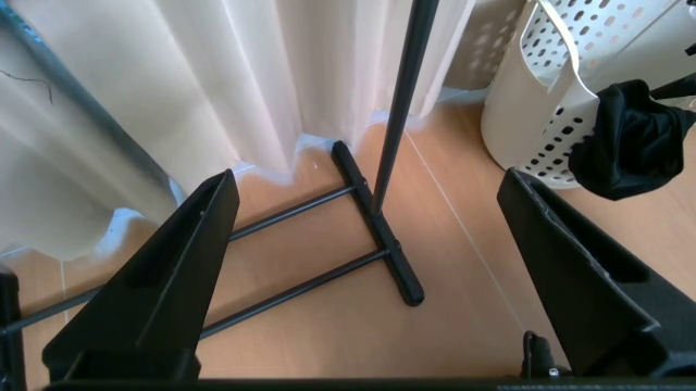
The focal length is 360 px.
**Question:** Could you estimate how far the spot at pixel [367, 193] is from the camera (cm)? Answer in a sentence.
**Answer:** In camera coordinates, the spot at pixel [367, 193] has a depth of 80.7cm.

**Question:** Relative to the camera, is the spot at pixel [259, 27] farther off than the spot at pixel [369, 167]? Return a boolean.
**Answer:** false

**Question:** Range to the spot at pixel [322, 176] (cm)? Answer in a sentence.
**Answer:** The depth of the spot at pixel [322, 176] is 86.2cm.

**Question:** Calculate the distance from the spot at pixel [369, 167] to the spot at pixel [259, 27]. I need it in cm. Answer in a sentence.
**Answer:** The segment joining the spot at pixel [369, 167] and the spot at pixel [259, 27] has a length of 43.8cm.

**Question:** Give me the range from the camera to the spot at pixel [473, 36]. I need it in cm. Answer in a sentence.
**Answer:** Relative to the camera, the spot at pixel [473, 36] sits at a depth of 77.6cm.

